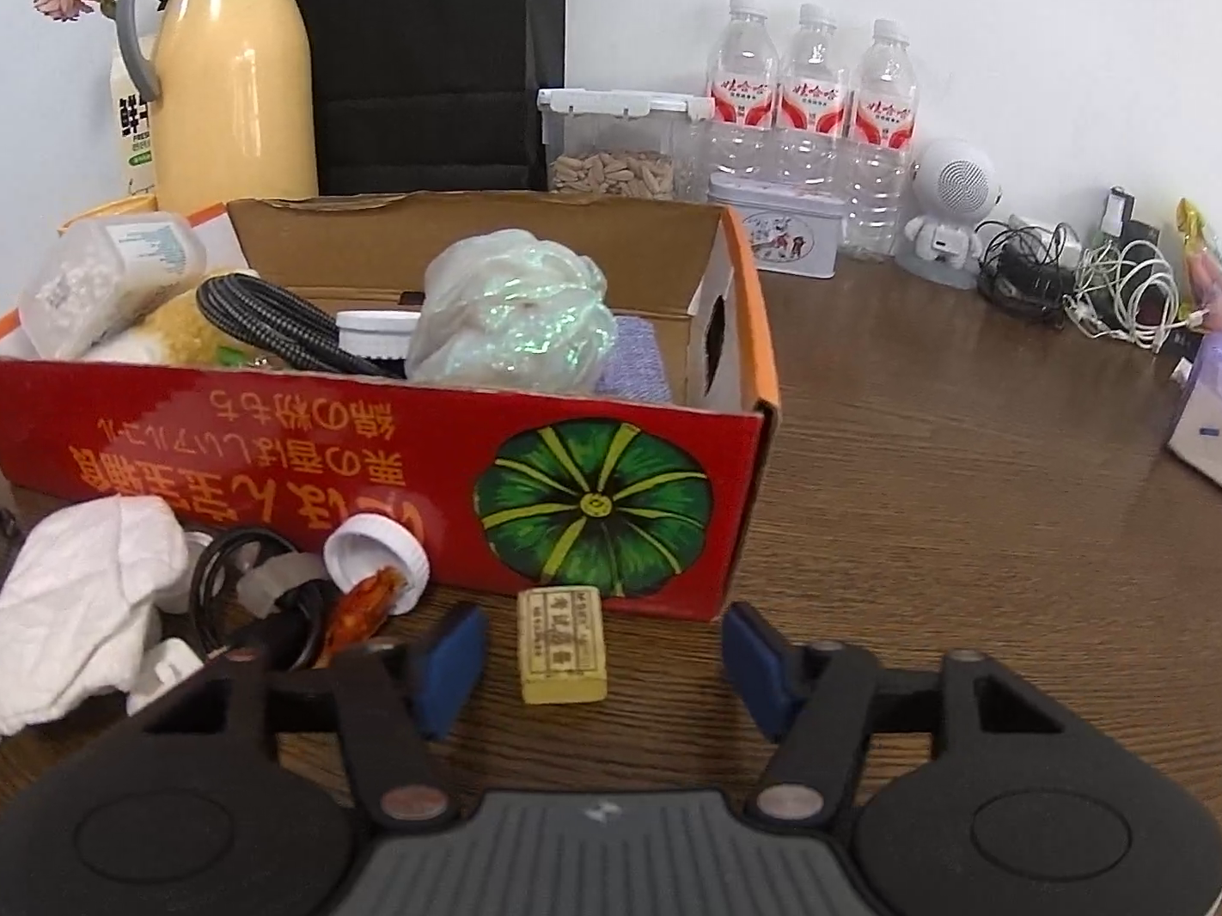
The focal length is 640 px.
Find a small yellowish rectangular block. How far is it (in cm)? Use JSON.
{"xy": [561, 646], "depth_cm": 15.5}
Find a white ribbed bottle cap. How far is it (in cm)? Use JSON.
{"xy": [376, 554], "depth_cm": 16.7}
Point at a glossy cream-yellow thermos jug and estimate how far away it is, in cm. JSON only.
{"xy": [236, 67], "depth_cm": 33.3}
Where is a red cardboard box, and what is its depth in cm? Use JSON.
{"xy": [363, 481], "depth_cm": 16.1}
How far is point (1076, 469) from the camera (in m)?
0.26
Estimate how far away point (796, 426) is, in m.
0.27
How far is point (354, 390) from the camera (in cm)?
14.4
